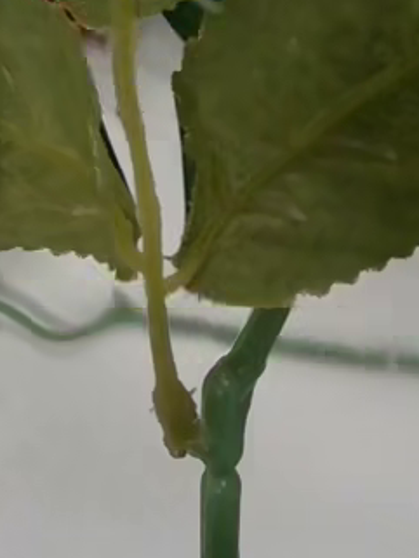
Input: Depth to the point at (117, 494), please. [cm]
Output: Depth: 27.9 cm.
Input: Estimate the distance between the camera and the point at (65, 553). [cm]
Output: I'd say 27.4 cm.
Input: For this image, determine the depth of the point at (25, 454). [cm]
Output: Depth: 27.5 cm.
